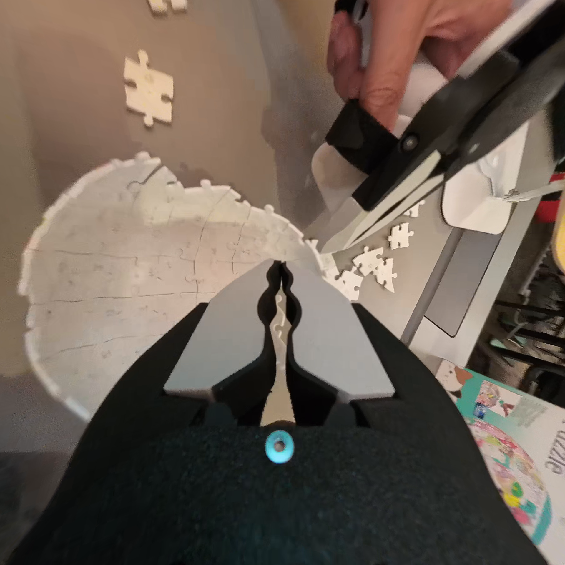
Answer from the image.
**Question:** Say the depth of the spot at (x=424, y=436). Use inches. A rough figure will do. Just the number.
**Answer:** 2

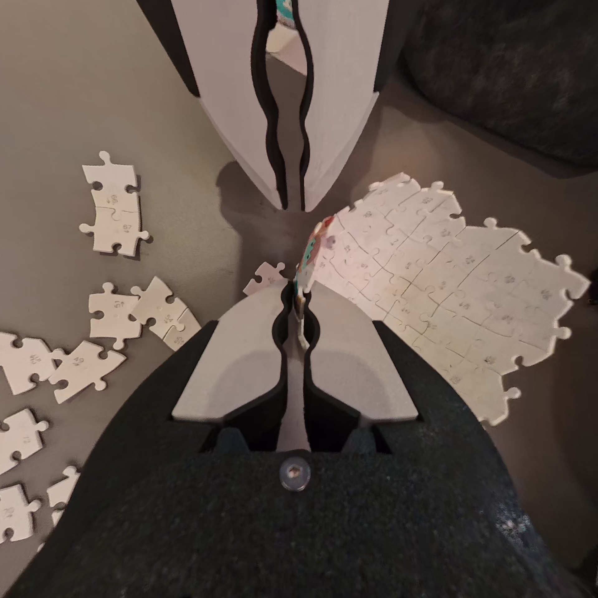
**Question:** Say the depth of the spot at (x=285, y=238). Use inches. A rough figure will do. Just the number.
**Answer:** 7

